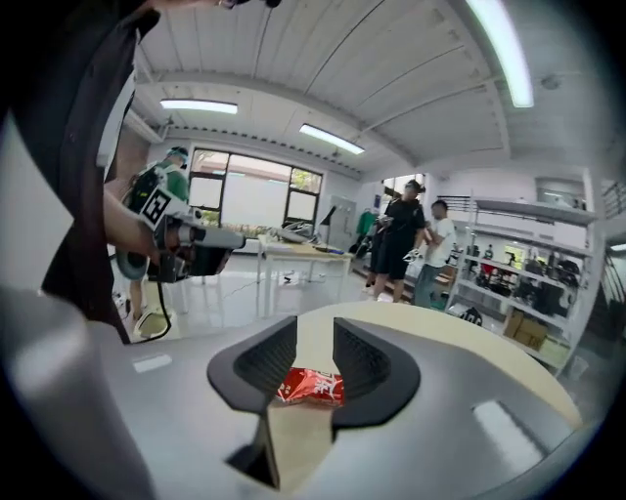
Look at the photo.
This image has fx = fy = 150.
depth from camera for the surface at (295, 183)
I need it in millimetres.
3866 mm.

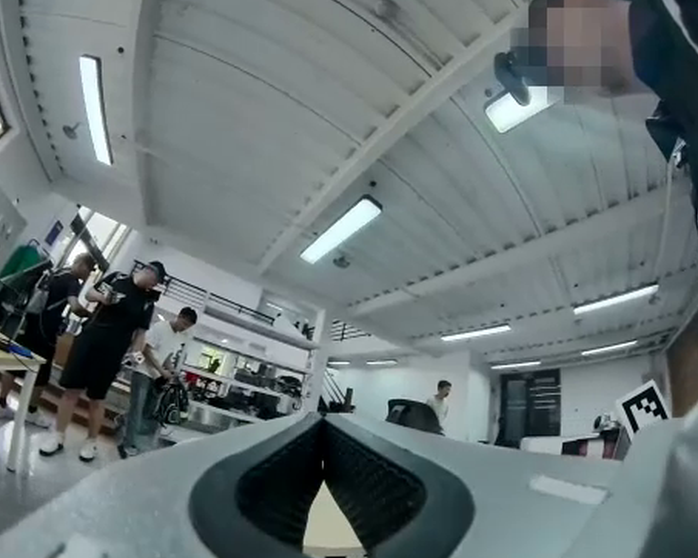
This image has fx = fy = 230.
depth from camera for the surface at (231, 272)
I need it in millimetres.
3364 mm.

